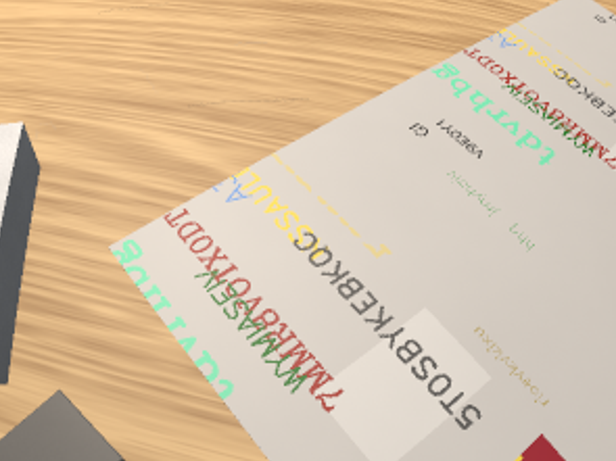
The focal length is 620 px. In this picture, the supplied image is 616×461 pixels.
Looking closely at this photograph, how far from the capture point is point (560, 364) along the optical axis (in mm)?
183

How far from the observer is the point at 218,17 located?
27.4 cm

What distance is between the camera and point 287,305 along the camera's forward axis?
7.37 inches

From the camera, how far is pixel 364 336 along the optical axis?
0.183 meters

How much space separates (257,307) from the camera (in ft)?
0.610

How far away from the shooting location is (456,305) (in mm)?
192

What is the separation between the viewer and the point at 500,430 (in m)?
0.169

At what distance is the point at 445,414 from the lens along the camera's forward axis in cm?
17.0

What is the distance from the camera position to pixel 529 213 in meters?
0.217

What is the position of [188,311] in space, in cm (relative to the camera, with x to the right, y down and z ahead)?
(-3.6, 2.5, 18.3)
